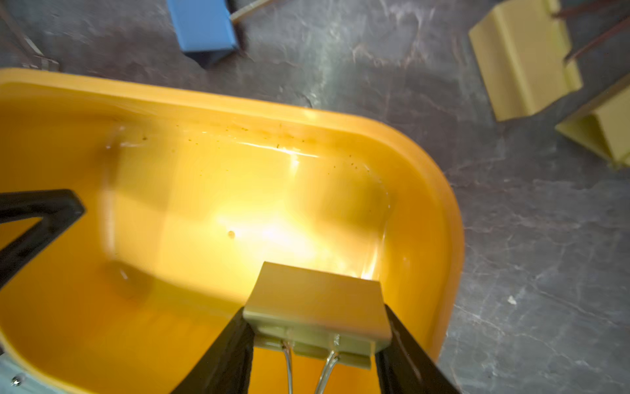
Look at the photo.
Depth comparison between the spot at (505,106) and the spot at (136,205): which is farther? Format: JSON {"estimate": "spot at (136,205)"}
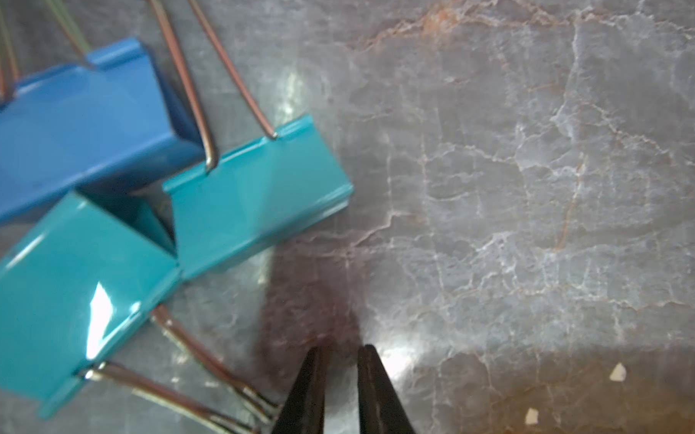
Depth comparison between the spot at (39,353) and the spot at (556,9): which is farther? Format: JSON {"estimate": "spot at (556,9)"}
